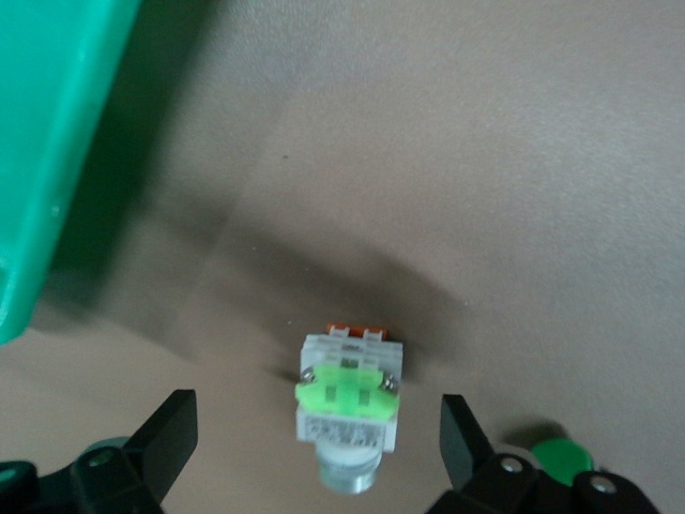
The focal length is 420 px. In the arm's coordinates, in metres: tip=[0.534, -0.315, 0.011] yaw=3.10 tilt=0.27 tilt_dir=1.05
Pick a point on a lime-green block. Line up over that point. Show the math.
Lime-green block: pixel (347, 410)
Where the gripper would land: (319, 418)
Offset right in the picture ≈ 0.012 m
Offset up in the picture ≈ 0.014 m
Picture right, in the arm's axes = (cos(yaw), sin(yaw)) = (cos(3.10), sin(3.10)) = (-0.999, 0.042)
Picture up, in the arm's axes = (-sin(yaw), cos(yaw)) = (-0.042, -0.999)
Move = offset right * picture right + offset up * picture up = 0.012 * (-0.999, 0.042) + 0.014 * (-0.042, -0.999) = (-0.013, -0.013) m
Target = tip + move = (0.534, -0.315) + (-0.013, -0.013) = (0.521, -0.328) m
Length of the move = sqrt((-0.013)^2 + (-0.013)^2) = 0.018 m
Lined up before the move (within 0.02 m)? 0.018 < 0.02, so yes
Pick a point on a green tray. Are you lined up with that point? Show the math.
Green tray: pixel (54, 161)
Where the gripper would land: (319, 418)
Offset right in the picture ≈ -0.075 m
Offset up in the picture ≈ 0.101 m
Picture right, in the arm's axes = (cos(yaw), sin(yaw)) = (cos(3.10), sin(3.10)) = (-0.999, 0.042)
Picture up, in the arm's axes = (-sin(yaw), cos(yaw)) = (-0.042, -0.999)
Move = offset right * picture right + offset up * picture up = -0.075 * (-0.999, 0.042) + 0.101 * (-0.042, -0.999) = (0.071, -0.104) m
Target = tip + move = (0.534, -0.315) + (0.071, -0.104) = (0.605, -0.419) m
Length of the move = sqrt(0.071^2 + (-0.104)^2) = 0.126 m
Lined up (within 0.02 m)? 0.126 >= 0.02, so no
